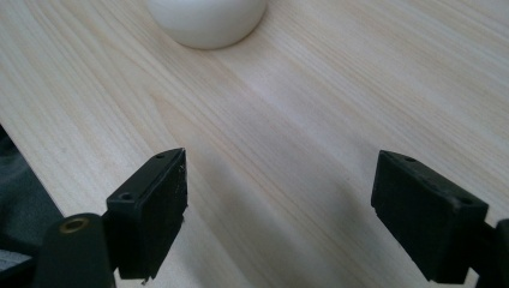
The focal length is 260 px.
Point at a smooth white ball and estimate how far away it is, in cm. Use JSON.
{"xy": [205, 24], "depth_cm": 12.5}
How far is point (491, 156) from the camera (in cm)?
11.8
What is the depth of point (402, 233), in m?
0.078
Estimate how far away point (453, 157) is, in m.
0.119
